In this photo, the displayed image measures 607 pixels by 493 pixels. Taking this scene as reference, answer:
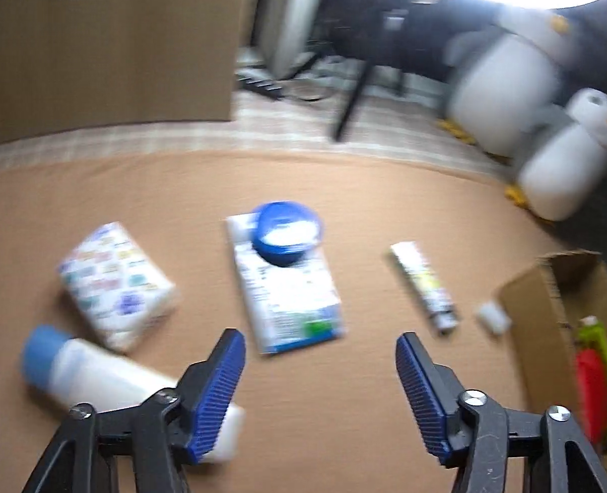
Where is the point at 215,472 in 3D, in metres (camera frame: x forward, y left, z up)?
(0.150, 0.057, -0.140)

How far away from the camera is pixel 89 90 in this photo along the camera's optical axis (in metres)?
0.242

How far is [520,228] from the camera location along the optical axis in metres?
0.325

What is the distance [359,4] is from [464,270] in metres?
0.318

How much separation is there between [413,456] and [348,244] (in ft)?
0.584

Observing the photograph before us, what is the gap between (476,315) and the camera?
245 mm

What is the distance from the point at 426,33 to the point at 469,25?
0.072 m

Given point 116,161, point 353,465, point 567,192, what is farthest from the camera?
point 567,192

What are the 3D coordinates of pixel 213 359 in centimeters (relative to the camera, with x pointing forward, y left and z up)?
(8.9, 2.8, -3.5)

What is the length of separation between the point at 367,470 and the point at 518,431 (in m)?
0.153

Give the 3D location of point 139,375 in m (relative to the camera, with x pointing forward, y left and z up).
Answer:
(0.151, 0.097, -0.074)

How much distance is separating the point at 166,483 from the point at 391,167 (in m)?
0.332

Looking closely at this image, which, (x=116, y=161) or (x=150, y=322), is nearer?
(x=150, y=322)

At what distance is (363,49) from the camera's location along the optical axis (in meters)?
0.285

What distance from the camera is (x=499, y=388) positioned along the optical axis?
8.31 inches

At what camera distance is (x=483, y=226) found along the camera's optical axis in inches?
12.14

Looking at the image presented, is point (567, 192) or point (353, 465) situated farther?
point (567, 192)

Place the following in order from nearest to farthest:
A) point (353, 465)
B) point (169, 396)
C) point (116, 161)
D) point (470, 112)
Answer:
point (169, 396) < point (353, 465) < point (116, 161) < point (470, 112)

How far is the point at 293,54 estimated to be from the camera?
345mm

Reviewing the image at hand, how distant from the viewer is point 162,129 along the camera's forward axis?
0.948 ft

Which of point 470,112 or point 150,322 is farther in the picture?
point 470,112

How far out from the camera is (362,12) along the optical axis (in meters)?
0.275

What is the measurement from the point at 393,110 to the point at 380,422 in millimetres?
388
